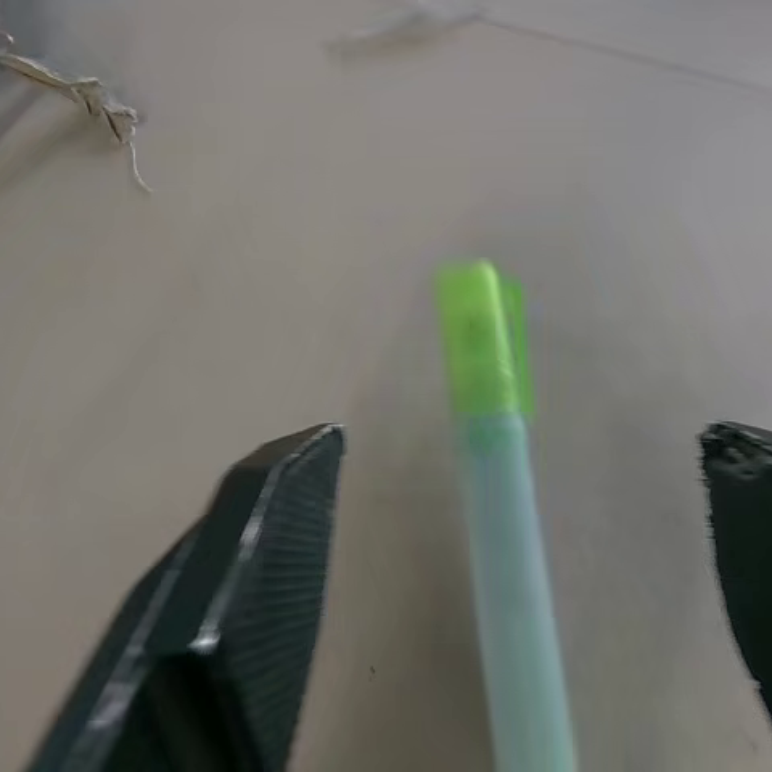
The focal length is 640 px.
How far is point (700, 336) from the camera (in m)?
0.138
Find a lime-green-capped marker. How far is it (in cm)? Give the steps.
Position in the image: (494, 444)
Endpoints: (467, 523), (537, 515)
Span in pixels = √((537 − 467)² + (523 − 515)²) = 70 px
True span ≈ 1.2 cm
Depth = focal length × true span ÷ span in pixels = 640 × 1.2 ÷ 70 = 11.0 cm
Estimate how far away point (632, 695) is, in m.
0.104
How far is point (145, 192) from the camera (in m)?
0.179
